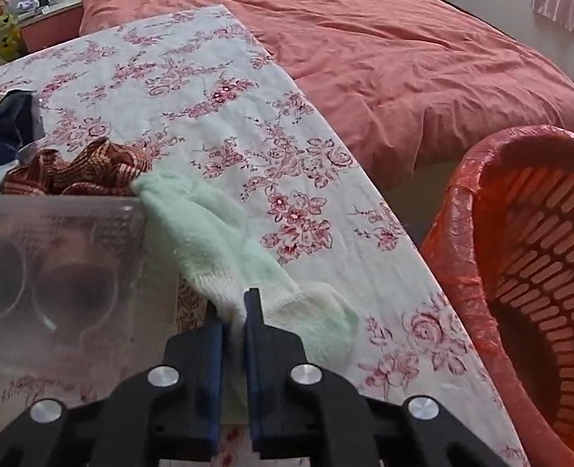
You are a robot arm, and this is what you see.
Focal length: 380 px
### At which pixel can you see a pale green sock, and how far away, in centimeters?
(236, 241), 12.7 centimetres

### Where in the image do you see a salmon cover, and how far from the camera (in centimeters)?
(358, 44), 89.5 centimetres

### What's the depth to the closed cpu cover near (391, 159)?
not found

